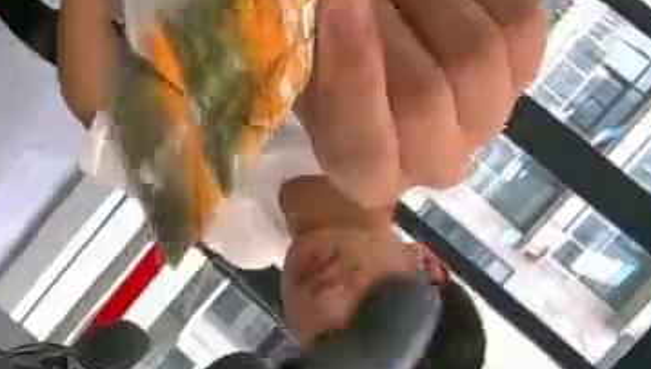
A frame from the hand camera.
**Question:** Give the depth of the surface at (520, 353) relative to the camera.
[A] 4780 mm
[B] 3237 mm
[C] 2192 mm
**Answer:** [B] 3237 mm

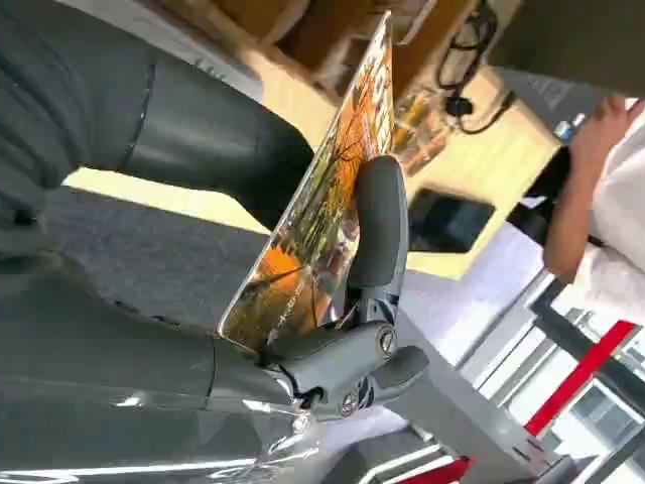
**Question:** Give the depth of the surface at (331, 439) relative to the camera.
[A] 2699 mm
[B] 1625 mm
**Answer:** [A] 2699 mm

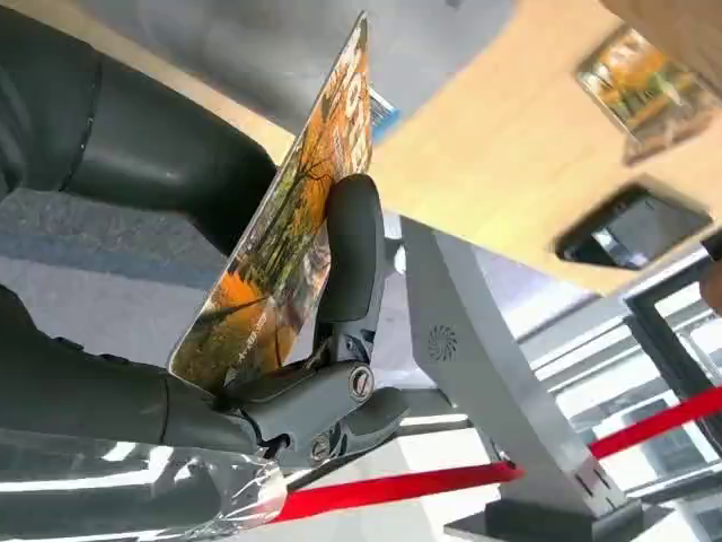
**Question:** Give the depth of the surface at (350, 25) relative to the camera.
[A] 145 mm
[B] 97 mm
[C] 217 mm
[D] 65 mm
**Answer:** [A] 145 mm

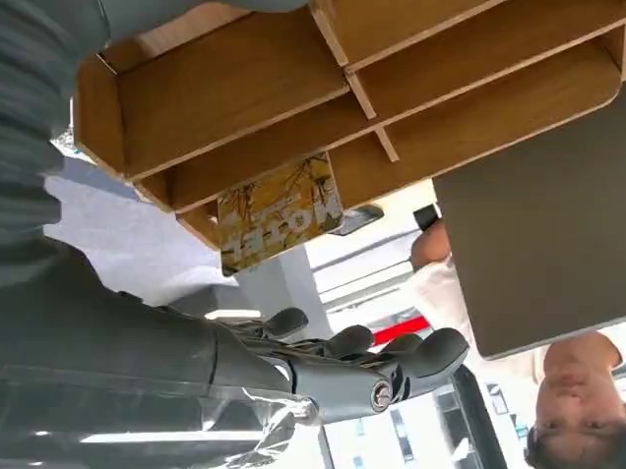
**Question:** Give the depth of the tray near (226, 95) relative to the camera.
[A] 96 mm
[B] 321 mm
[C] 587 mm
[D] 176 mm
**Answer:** [D] 176 mm

